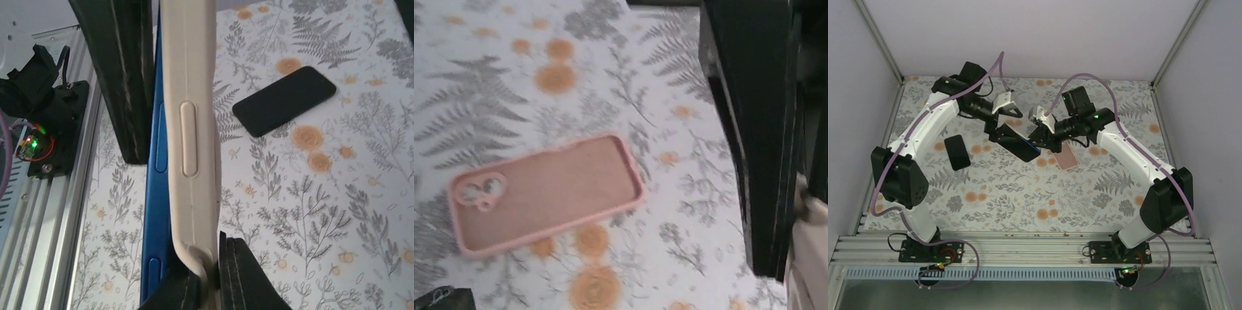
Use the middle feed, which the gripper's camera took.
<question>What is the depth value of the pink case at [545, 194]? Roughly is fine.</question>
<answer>38 centimetres</answer>
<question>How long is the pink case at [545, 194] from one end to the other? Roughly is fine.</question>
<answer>15 centimetres</answer>
